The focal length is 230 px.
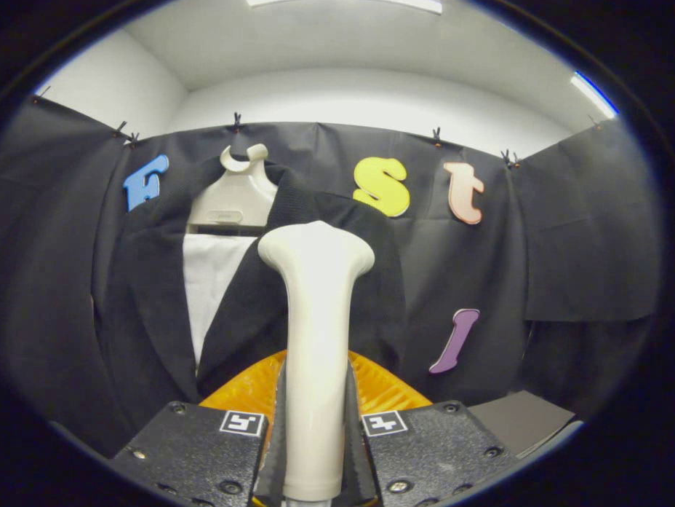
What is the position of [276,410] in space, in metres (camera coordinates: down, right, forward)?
(0.071, -0.023, 0.070)

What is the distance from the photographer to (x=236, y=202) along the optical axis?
26.1 centimetres

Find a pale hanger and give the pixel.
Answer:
[234,193]

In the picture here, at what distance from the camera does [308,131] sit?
2.572 feet

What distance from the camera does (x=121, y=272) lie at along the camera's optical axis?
189 mm

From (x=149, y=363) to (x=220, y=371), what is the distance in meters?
0.10

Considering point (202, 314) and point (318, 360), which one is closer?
point (318, 360)

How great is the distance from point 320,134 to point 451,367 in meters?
1.14

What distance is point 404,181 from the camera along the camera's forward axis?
76.8 centimetres

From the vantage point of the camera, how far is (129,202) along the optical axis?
62.7 cm

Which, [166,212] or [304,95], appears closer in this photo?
[166,212]

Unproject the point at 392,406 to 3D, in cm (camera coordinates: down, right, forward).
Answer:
(7.2, 2.5, 7.5)

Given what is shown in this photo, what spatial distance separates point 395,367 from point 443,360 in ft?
2.20

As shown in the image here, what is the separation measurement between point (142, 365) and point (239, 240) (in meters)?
0.22

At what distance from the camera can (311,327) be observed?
0.12m

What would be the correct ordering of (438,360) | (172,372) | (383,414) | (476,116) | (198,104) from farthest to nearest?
1. (198,104)
2. (476,116)
3. (438,360)
4. (172,372)
5. (383,414)

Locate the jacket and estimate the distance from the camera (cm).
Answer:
(153, 313), 19.0 cm

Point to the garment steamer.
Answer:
(316,342)

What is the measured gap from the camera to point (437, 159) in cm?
79.4

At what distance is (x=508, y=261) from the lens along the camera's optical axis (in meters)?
0.73
